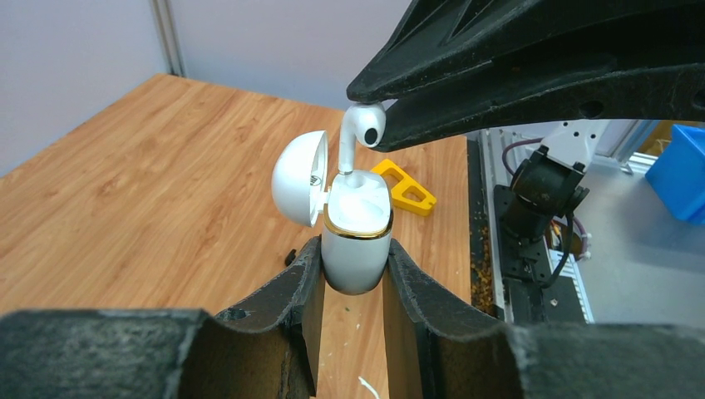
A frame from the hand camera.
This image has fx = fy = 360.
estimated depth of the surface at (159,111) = 699 mm
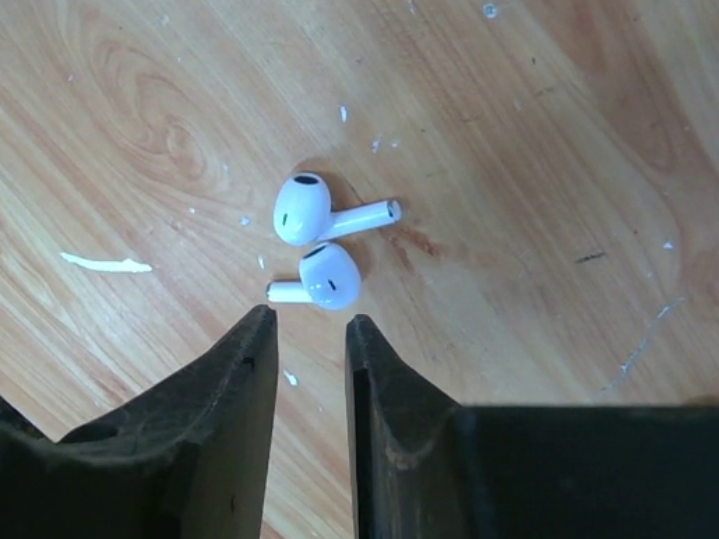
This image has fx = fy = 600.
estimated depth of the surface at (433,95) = 136 mm
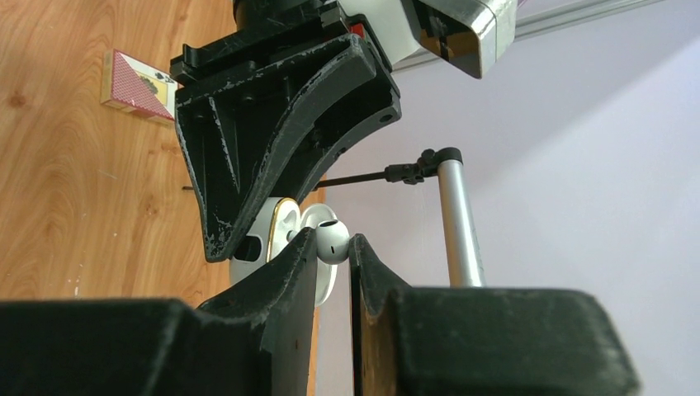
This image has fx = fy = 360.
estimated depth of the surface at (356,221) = 809 mm
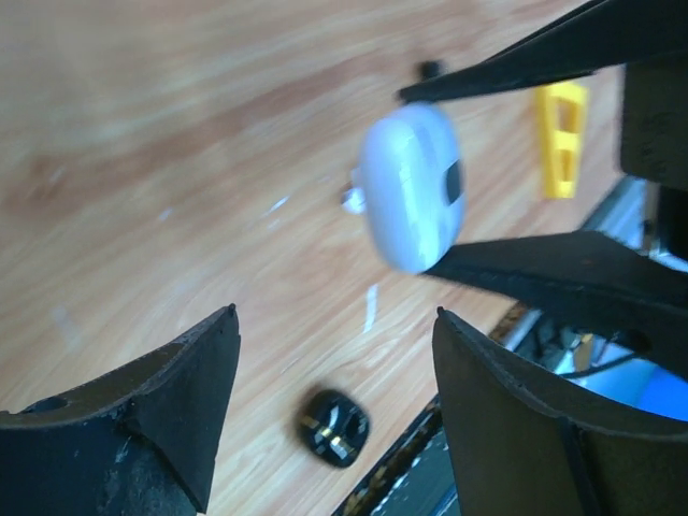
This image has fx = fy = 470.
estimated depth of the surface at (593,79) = 575 mm
